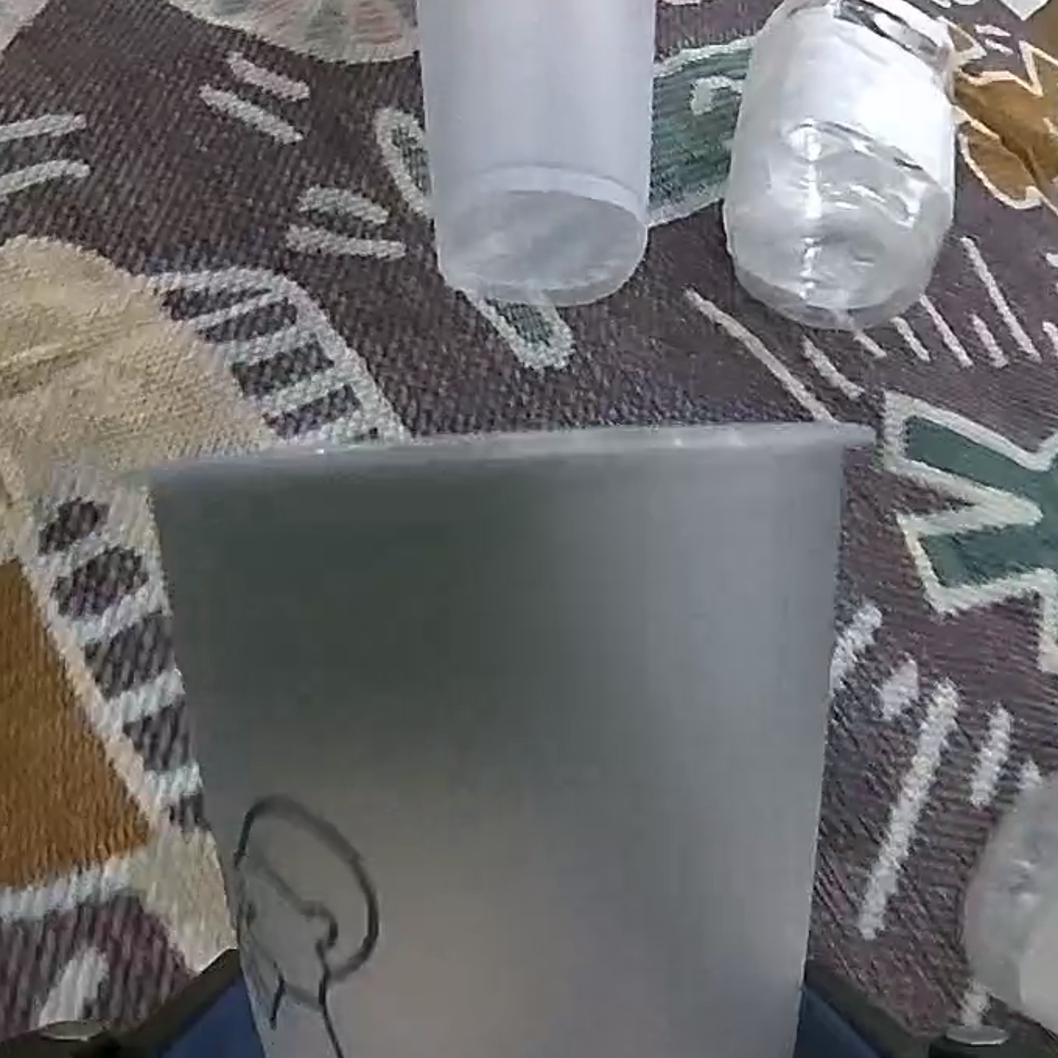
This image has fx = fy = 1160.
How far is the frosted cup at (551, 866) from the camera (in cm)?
10.5
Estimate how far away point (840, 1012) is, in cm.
10.9
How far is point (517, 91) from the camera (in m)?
0.259
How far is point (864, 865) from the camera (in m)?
0.268
